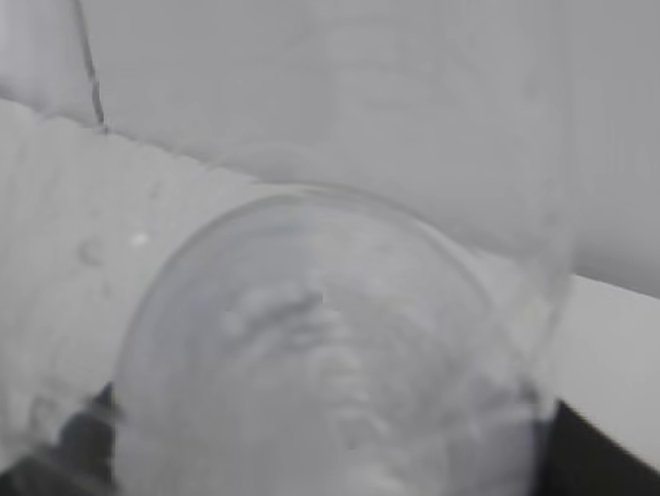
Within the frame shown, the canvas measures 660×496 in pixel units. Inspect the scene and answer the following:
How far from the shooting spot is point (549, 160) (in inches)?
14.27

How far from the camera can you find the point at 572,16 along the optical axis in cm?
32.4

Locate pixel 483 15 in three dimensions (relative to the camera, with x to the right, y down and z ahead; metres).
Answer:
(0.075, -0.113, 0.340)

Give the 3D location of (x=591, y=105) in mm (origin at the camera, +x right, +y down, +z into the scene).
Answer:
(127, -69, 342)

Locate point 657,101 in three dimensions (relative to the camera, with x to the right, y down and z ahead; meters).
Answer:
(0.151, -0.067, 0.325)

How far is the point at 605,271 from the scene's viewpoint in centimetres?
38.8

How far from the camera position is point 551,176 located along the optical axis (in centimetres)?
36.6

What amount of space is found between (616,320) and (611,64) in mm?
124

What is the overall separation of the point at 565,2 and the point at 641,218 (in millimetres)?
116

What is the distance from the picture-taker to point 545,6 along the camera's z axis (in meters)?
0.327

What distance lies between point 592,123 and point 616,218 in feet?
0.176

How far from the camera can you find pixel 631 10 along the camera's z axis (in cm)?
31.0

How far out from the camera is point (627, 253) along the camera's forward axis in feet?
1.230

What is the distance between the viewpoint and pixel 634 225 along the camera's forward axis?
365mm

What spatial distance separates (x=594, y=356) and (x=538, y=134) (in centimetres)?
11.2

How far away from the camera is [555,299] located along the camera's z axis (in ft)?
1.200
